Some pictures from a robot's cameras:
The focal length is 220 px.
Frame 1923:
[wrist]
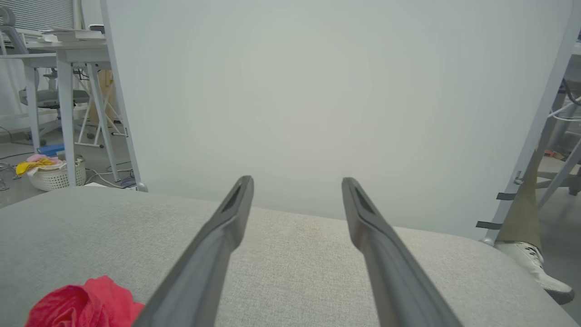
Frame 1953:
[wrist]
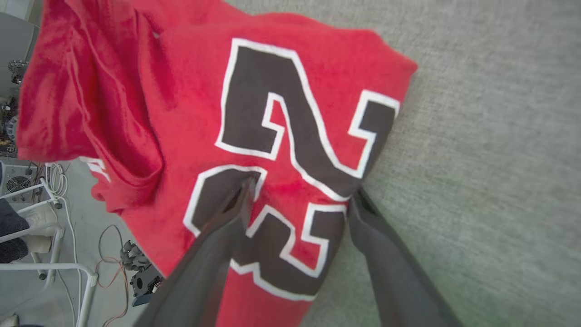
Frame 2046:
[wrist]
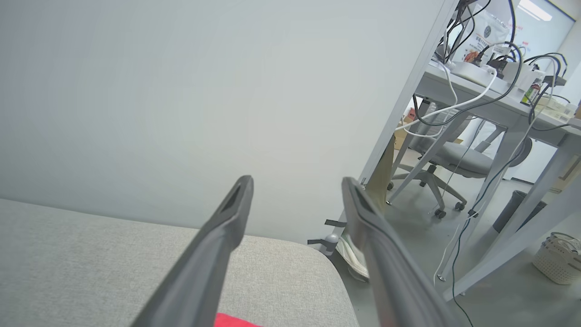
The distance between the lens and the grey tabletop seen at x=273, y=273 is 38 cm.
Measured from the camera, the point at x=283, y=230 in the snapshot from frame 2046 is 66 cm away.
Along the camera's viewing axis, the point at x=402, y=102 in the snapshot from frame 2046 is 51 cm out.
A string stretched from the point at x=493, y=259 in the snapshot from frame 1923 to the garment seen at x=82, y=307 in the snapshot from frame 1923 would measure 60 cm.
